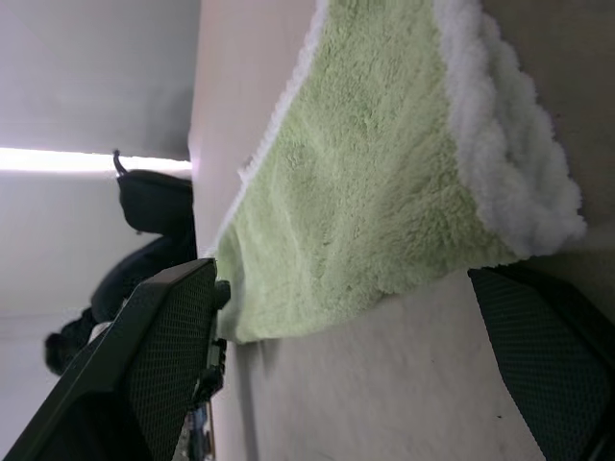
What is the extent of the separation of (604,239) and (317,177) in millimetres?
90

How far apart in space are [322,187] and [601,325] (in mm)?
92

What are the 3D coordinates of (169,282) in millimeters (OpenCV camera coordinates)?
(-26, 11, 75)

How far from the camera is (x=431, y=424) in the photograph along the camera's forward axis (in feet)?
0.378

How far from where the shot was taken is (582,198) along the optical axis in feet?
0.235

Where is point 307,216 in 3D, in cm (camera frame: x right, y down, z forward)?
(0.2, -0.6, 15.2)

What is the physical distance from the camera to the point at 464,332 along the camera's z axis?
0.098 m

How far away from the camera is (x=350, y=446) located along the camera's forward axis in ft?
0.537

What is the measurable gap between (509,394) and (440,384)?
26mm

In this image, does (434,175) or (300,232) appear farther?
(300,232)

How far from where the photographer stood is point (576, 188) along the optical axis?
71mm

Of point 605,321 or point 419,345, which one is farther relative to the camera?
point 419,345

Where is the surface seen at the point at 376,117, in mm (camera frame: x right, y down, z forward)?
(23, -34, 114)

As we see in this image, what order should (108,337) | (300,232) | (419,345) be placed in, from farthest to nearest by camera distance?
(300,232) > (419,345) > (108,337)

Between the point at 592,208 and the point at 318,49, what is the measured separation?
0.343 ft

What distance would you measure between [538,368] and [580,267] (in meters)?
0.022

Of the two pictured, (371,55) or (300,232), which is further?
(300,232)

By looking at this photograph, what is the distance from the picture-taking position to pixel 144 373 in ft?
0.198

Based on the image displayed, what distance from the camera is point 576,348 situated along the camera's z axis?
6.3cm

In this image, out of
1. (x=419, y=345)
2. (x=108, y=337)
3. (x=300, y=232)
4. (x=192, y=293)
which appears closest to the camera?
(x=108, y=337)

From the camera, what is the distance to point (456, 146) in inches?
2.83

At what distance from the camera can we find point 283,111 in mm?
168
